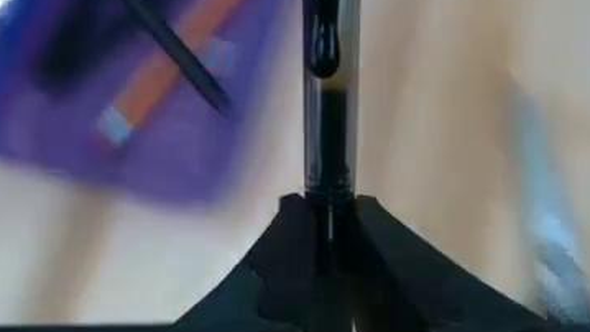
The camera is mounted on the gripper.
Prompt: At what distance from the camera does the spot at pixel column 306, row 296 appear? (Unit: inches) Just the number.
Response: 2.7

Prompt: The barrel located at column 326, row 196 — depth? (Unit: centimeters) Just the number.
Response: 9.7

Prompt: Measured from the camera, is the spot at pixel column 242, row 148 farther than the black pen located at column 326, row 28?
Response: Yes

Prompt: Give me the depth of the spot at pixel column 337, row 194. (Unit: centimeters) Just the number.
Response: 9.7

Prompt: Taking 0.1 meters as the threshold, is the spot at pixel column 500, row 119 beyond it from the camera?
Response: Yes

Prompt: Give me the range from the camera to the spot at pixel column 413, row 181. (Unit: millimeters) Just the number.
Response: 244

